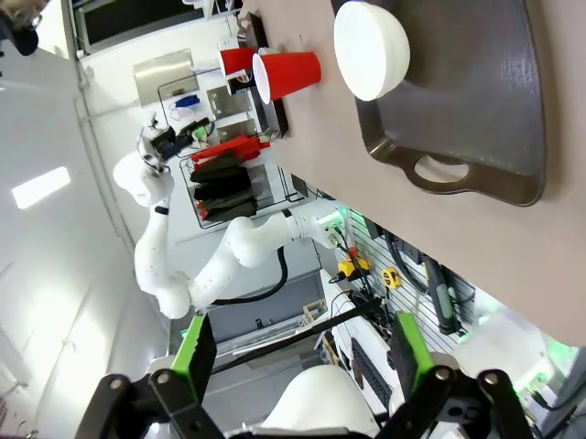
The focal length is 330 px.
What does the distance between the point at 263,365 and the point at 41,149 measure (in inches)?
140.74

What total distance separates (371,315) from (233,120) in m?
3.378

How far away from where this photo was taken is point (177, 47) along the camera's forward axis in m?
3.304

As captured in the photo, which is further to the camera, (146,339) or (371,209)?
(146,339)

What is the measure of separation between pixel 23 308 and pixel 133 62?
2.959 m

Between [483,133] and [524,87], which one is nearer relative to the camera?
[524,87]

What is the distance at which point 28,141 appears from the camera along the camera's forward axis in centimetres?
197.1

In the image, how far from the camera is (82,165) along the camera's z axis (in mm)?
2981

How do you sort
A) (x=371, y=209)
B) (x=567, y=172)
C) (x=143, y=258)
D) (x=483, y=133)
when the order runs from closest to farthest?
(x=567, y=172) < (x=483, y=133) < (x=371, y=209) < (x=143, y=258)

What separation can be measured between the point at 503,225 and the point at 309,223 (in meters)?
0.846

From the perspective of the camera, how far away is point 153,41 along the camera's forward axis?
3.190 metres

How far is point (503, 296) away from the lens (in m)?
0.304

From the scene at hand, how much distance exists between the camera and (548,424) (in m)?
0.365

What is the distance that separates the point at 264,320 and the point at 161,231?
439.8 centimetres

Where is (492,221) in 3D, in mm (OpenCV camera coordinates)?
(194, -5, 293)

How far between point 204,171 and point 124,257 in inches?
56.59

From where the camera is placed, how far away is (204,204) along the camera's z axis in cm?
420.2

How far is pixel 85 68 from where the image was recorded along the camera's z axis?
3046 mm

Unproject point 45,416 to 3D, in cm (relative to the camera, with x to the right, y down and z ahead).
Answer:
(-154.3, 116.3, 135.6)

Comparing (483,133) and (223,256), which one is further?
(223,256)

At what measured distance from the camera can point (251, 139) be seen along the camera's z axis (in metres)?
3.912

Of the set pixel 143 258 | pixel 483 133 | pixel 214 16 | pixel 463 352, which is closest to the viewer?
pixel 483 133

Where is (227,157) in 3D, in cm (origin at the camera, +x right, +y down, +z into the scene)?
(-85.9, -84.7, 395.6)
